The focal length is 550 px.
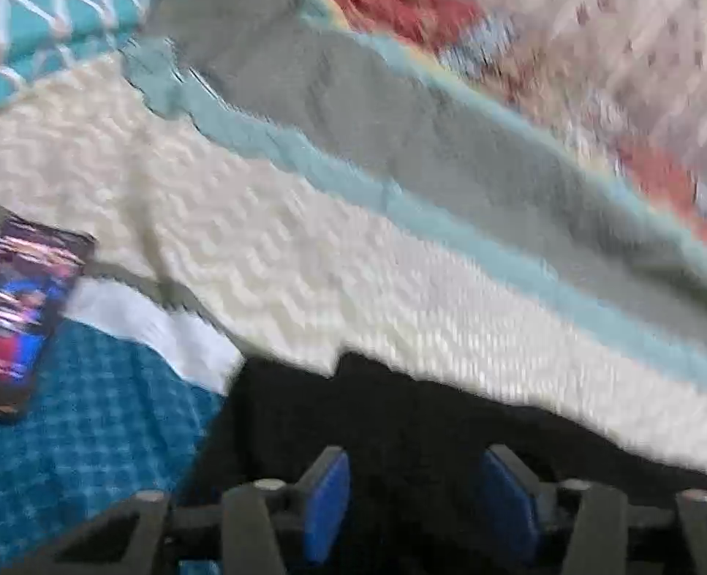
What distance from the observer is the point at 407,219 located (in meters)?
0.595

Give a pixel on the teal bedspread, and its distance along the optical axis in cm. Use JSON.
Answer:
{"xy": [67, 439], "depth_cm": 22.7}

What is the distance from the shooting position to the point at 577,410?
440mm

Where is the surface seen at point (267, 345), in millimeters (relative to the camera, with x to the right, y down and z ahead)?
(-55, 36, 341)

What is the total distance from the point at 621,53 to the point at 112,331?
1.467m

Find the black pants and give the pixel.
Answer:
[411,417]

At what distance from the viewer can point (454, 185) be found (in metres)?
0.715

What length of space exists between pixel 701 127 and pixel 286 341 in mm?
1515

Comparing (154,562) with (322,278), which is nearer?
(154,562)

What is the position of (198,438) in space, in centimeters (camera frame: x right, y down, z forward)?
(-7.7, 7.2, 25.0)

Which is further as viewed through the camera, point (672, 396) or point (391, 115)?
point (391, 115)

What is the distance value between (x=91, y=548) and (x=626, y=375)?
1.884 ft

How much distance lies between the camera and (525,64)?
107.3 centimetres

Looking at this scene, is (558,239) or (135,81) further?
(558,239)

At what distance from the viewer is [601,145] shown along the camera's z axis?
40.79 inches

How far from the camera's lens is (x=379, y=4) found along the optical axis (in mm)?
965

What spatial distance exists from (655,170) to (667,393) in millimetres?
798

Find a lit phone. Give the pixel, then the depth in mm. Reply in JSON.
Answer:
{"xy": [1, 314], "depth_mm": 261}

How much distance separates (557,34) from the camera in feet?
4.165

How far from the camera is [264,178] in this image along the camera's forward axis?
1.772 feet
